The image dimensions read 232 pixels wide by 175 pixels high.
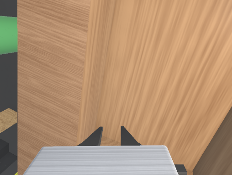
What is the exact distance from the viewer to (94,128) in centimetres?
29.8

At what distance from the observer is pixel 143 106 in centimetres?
24.4

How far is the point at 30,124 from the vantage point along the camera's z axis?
36.9 centimetres

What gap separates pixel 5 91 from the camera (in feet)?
5.82

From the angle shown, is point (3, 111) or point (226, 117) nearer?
point (226, 117)

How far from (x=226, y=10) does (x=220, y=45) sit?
42mm

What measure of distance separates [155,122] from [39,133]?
304mm

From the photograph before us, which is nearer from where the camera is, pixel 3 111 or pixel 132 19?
pixel 132 19

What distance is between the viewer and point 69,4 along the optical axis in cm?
21.6

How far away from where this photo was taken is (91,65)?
0.18 m

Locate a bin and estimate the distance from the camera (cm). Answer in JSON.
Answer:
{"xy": [187, 59], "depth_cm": 19.2}

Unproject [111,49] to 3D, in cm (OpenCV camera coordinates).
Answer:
(-0.7, -6.3, 22.1)

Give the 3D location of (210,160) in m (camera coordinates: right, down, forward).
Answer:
(0.150, 0.116, 0.219)

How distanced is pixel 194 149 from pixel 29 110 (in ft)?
1.23

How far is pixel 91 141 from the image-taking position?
114 mm

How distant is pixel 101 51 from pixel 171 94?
131 mm

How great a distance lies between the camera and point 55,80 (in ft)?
0.94
